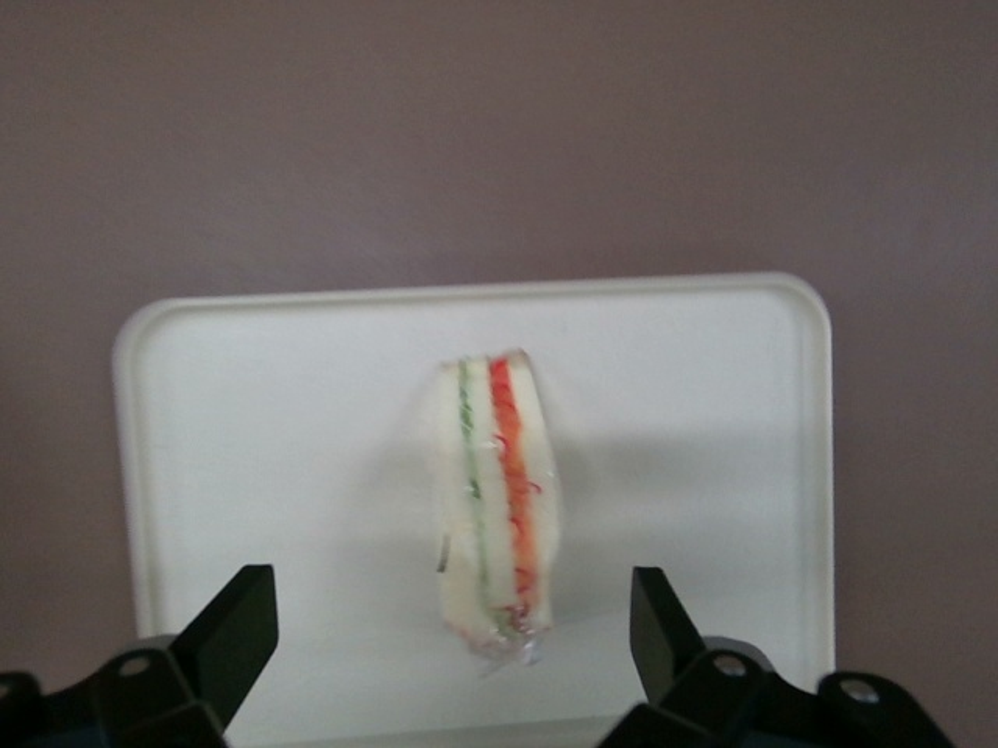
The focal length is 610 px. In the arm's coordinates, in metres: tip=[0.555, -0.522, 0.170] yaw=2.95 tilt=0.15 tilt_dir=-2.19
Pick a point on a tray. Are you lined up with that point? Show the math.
Tray: pixel (275, 432)
Where the gripper would land: (461, 470)
Offset right in the image ≈ -0.099 m
Offset up in the image ≈ 0.022 m
Image right, in the arm's axes = (cos(yaw), sin(yaw)) = (cos(2.95), sin(2.95)) = (-0.982, 0.190)
Image up, in the arm's axes = (-sin(yaw), cos(yaw)) = (-0.190, -0.982)
Move = offset right × image right + offset up × image up = -0.099 × (-0.982, 0.190) + 0.022 × (-0.190, -0.982) = (0.093, -0.040) m
Target = tip + move = (0.555, -0.522) + (0.093, -0.040) = (0.648, -0.562) m
Distance to move = √(0.093² + (-0.040)²) = 0.101 m
Lined up (within 0.02 m)? 0.101 ≥ 0.02, so no
